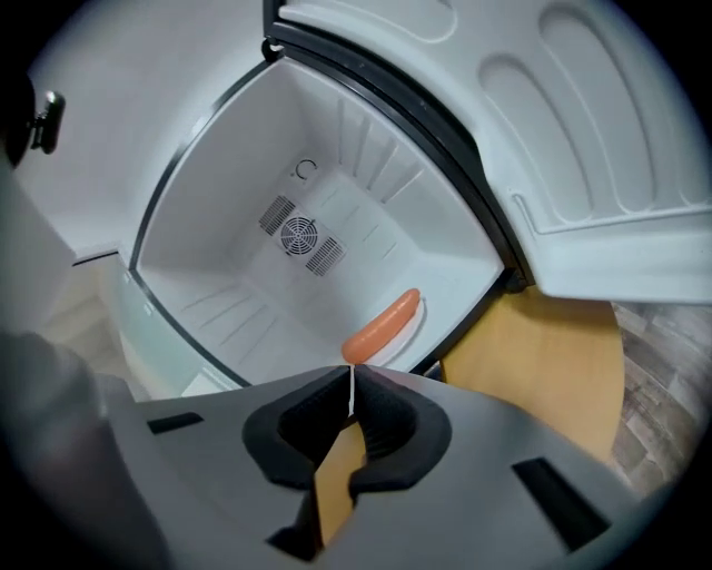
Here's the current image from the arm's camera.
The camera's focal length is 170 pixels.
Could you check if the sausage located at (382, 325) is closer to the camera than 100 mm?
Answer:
nope
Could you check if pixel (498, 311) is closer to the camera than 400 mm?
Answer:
yep
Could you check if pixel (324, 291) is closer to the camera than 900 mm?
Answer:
yep
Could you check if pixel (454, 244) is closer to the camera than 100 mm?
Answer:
nope
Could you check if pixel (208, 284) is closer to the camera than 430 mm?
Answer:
yep
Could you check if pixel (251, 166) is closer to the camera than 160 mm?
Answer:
nope
